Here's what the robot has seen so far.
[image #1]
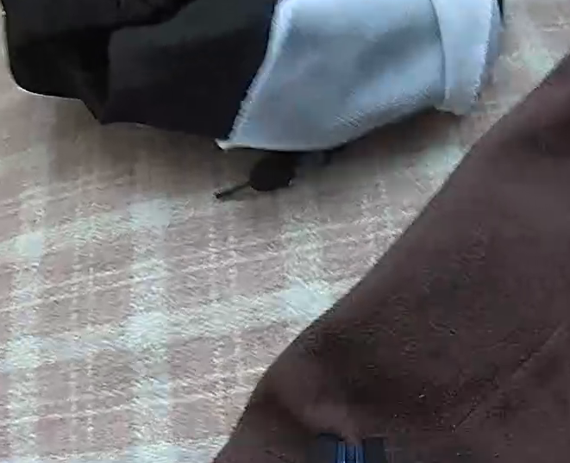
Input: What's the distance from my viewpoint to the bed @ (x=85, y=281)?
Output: 0.16 metres.
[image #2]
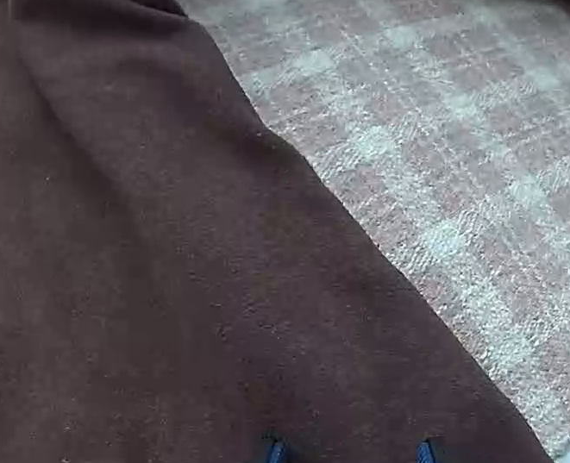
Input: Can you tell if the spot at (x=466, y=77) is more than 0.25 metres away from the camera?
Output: Nope.
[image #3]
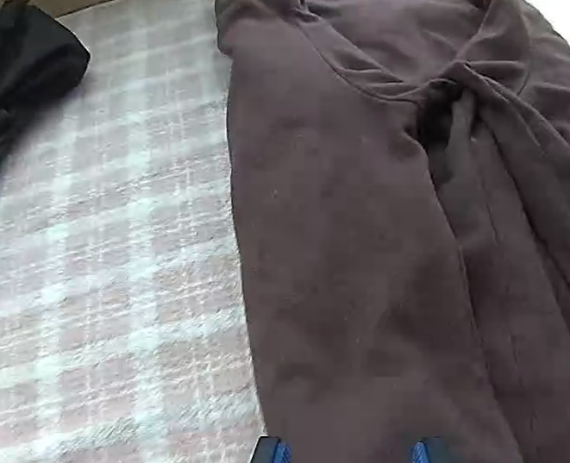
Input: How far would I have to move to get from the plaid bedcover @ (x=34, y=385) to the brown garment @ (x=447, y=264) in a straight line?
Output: 0.19 metres.
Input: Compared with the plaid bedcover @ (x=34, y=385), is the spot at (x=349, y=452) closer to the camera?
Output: Yep.
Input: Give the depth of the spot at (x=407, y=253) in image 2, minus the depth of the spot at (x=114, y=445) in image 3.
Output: -0.05 metres.
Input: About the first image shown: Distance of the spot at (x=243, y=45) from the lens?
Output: 0.14 metres.
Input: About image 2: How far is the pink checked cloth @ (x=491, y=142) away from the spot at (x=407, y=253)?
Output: 0.05 metres.
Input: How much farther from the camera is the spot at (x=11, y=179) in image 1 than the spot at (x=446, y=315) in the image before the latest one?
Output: 0.04 metres.
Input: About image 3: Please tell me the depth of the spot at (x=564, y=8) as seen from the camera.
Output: 0.41 metres.
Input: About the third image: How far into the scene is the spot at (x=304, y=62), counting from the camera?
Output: 0.30 metres.
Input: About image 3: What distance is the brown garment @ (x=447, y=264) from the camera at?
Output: 0.20 metres.
